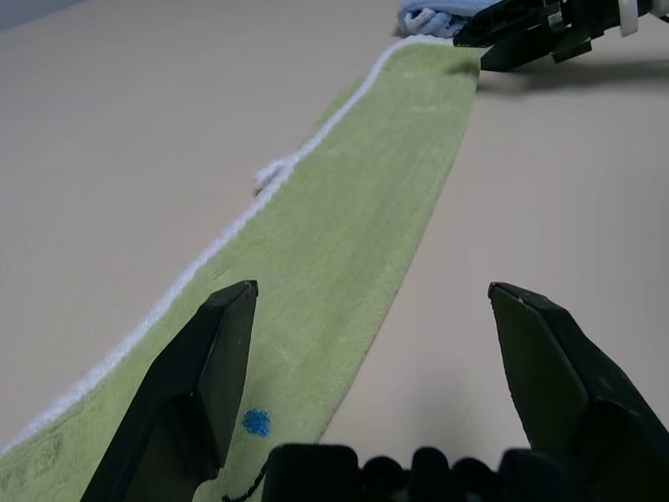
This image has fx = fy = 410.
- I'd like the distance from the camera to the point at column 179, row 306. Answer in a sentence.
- The range from the camera to the point at column 179, row 306 is 9.1 in.
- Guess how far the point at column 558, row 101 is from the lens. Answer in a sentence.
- The distance from the camera to the point at column 558, row 101 is 13.6 in.
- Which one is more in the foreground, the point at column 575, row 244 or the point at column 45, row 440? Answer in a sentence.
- In this photo, of the point at column 575, row 244 and the point at column 45, row 440, the one closer to the camera is the point at column 45, row 440.
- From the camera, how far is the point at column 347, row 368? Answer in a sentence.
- Looking through the camera, the point at column 347, row 368 is about 7.7 in away.
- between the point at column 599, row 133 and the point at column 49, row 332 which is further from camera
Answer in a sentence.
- In terms of distance to the camera, between the point at column 599, row 133 and the point at column 49, row 332 the larger belongs to the point at column 599, row 133.
